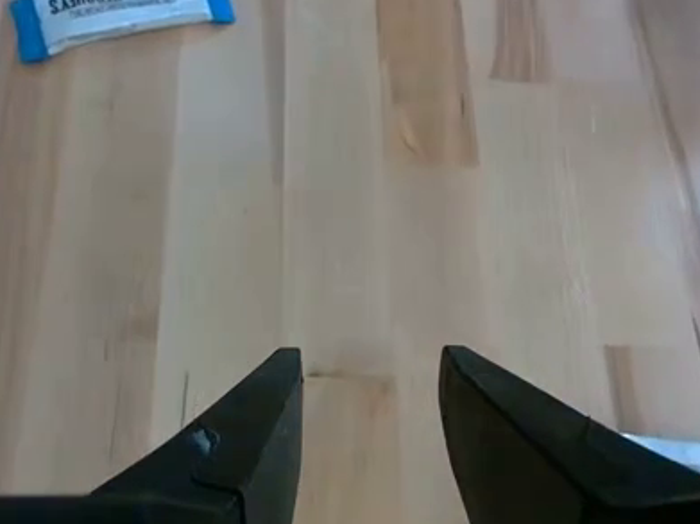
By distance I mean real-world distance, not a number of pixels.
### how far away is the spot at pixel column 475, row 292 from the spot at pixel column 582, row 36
15.6 centimetres

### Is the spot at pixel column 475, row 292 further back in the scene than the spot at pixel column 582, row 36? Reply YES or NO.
NO

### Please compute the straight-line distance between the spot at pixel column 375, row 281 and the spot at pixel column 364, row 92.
9.1 centimetres

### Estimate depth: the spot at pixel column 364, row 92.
26.6 centimetres

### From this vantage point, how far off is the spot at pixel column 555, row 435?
7.3 centimetres

